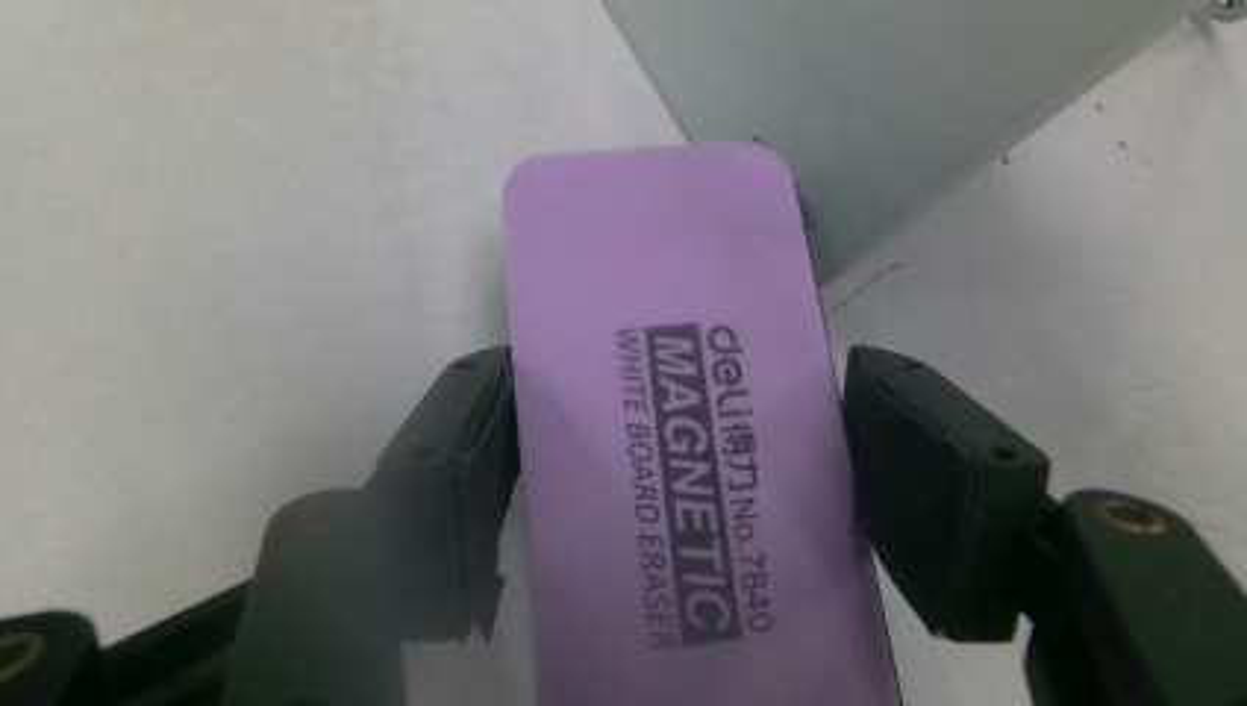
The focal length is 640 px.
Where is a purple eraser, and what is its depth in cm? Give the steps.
Location: (707, 592)
Edges: (522, 445), (839, 421)
Apparent size = √((839 − 522)² + (445 − 421)²) = 318 px
Actual size ≈ 4.2 cm
Depth = focal length × actual size / apparent size = 640 × 4.2 / 318 = 8.5 cm
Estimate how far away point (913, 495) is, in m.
0.073
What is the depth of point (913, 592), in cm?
7.3
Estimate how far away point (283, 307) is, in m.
0.125
